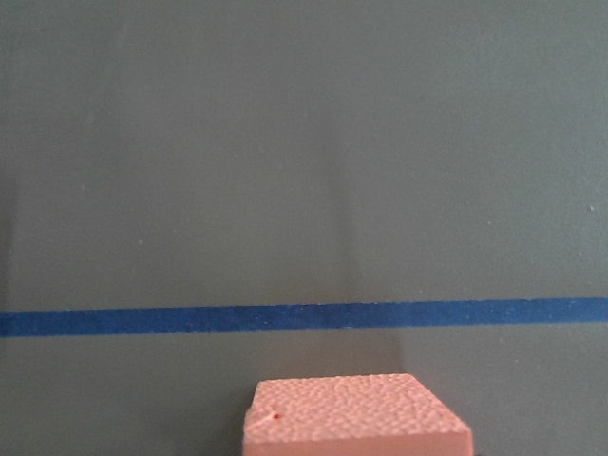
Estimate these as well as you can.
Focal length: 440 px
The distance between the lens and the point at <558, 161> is 18.1 centimeters.
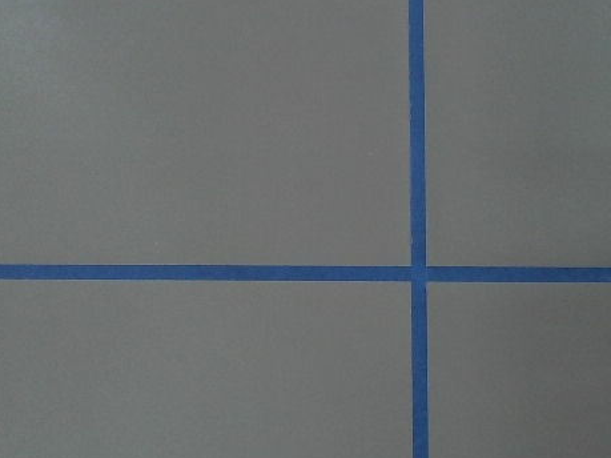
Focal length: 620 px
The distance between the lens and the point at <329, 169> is 40.9 centimeters.
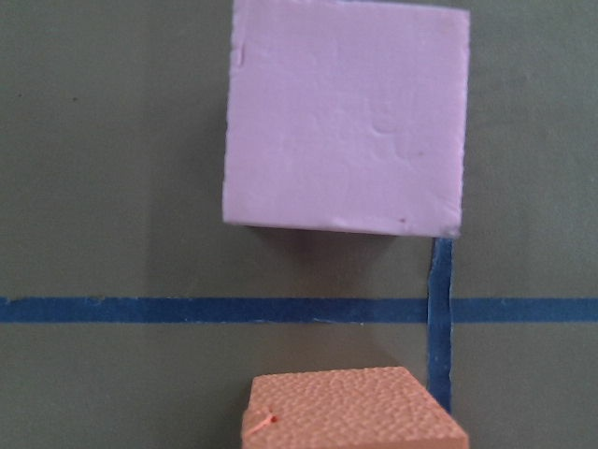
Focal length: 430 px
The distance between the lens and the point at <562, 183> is 17.6 centimeters.
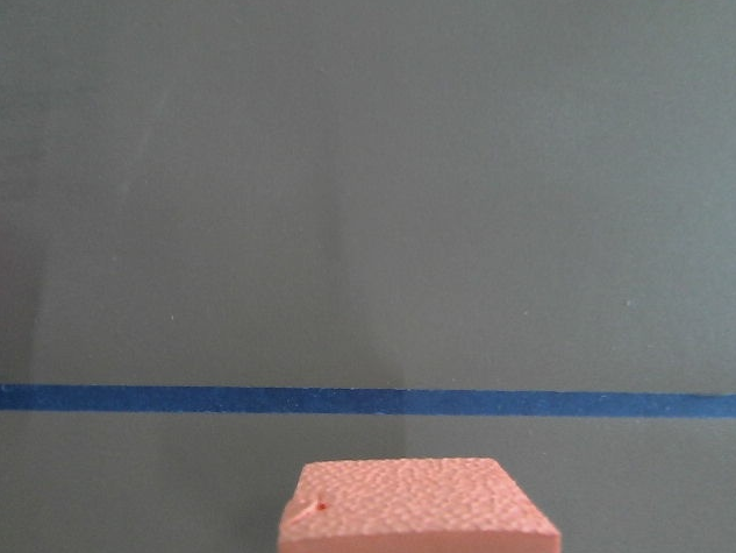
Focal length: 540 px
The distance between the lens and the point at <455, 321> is 21.6 centimeters.
